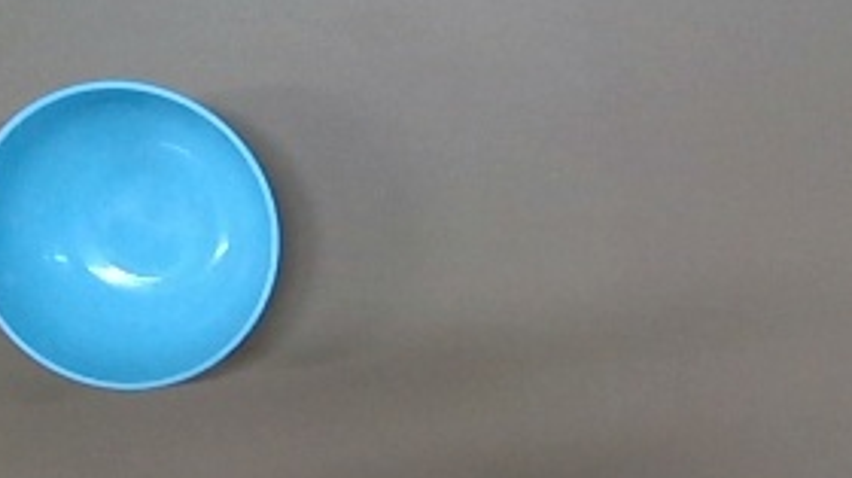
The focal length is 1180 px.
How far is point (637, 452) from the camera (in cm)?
59.3
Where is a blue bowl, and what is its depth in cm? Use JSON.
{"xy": [120, 211], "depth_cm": 55.1}
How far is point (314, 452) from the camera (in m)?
0.587
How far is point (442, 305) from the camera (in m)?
0.574
